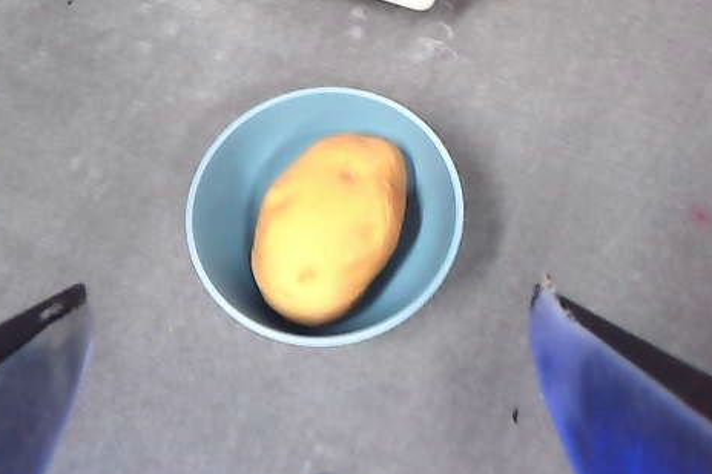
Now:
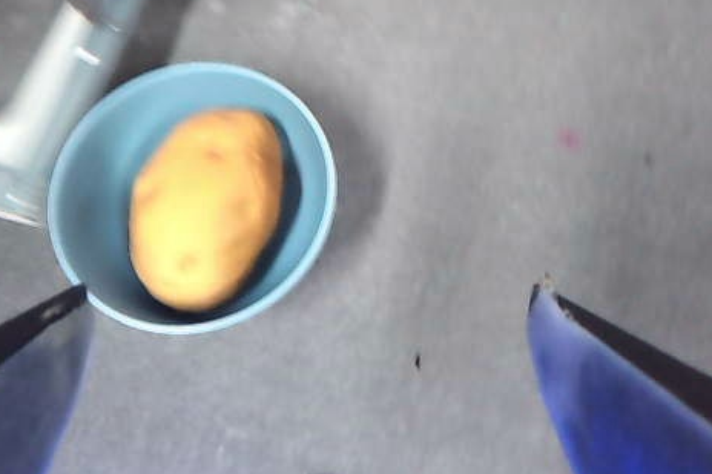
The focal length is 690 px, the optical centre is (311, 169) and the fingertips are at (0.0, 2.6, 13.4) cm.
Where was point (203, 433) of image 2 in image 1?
[292, 444]
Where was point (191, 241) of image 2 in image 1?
[313, 256]
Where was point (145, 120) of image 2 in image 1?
[280, 133]
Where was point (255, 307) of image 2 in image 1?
[364, 332]
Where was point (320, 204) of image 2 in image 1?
[443, 241]
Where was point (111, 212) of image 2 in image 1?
[238, 216]
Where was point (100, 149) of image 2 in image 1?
[236, 156]
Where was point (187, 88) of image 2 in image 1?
[324, 108]
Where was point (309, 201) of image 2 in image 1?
[427, 237]
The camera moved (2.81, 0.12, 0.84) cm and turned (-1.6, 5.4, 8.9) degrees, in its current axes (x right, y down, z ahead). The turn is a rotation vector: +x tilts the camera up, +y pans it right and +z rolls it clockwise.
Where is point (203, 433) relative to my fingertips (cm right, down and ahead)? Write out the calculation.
Same point in image 1: (292, 444)
Lens distortion: small
With the camera's turn undone = (292, 444) rotated by (1.6, -5.4, -8.9) degrees = (269, 428)
Disparity in x = 269 - 203 = 66 px
Pixels from centre = 269 - 311 = -42 px
Depth = (focal length * move right - pixels from centre * move ahead) / disparity = (690 * 2.81 - (-42) * 0.84) / 66 = (1938.9 - (-35.28)) / 66 = 1974.18 / 66 = 29.9 cm
Right of the camera = (x - centre x) * depth / focal length = (203 - 311) * 29.9 / 690 = -4.7 cm
Down from the camera = (y - centre y) * depth / focal length = (433 - 169) * 29.9 / 690 = 11.4 cm
From the fingertips = (right, down, depth) - fingertips = (-4.7, 11.4, 29.9) - (0.0, 2.6, 13.4) = (-4.7, 8.8, 16.5) cm
Would closing now pinch that exact spot? no
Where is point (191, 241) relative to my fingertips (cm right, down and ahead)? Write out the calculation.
Same point in image 1: (313, 256)
Lens distortion: small
With the camera's turn undone = (313, 256) rotated by (1.6, -5.4, -8.9) degrees = (260, 240)
Disparity in x = 260 - 191 = 69 px
Pixels from centre = 260 - 311 = -51 px
Depth = (focal length * move right - pixels from centre * move ahead) / disparity = (690 * 2.81 - (-51) * 0.84) / 69 = (1938.9 - (-42.84)) / 69 = 1981.74 / 69 = 28.7 cm
Right of the camera = (x - centre x) * depth / focal length = (191 - 311) * 28.7 / 690 = -5.0 cm
Down from the camera = (y - centre y) * depth / focal length = (241 - 169) * 28.7 / 690 = 3.0 cm
From the fingertips = (right, down, depth) - fingertips = (-5.0, 3.0, 28.7) - (0.0, 2.6, 13.4) = (-5.0, 0.4, 15.3) cm
Would closing now pinch that exact spot? no
